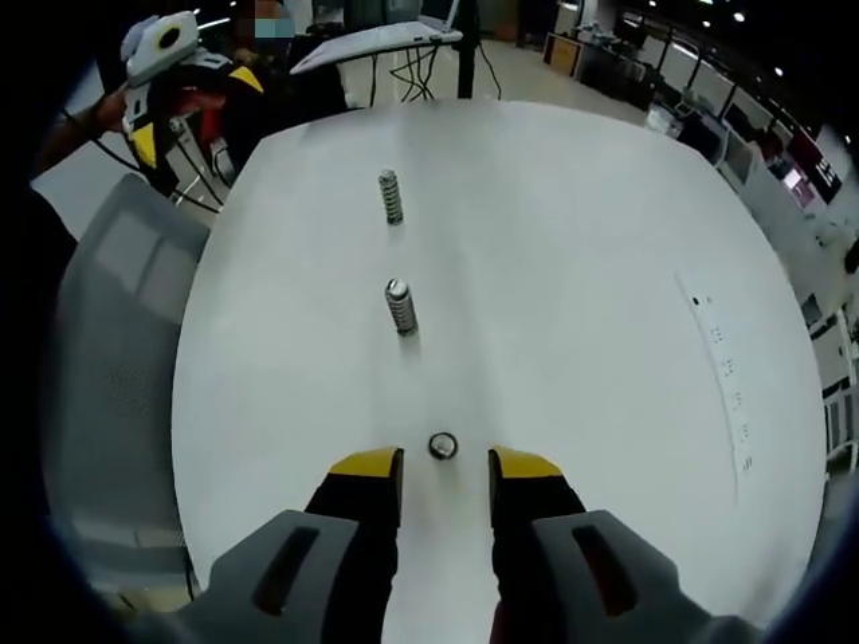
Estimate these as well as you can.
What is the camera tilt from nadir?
26°

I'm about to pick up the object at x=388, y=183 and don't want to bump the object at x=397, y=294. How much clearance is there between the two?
11 centimeters

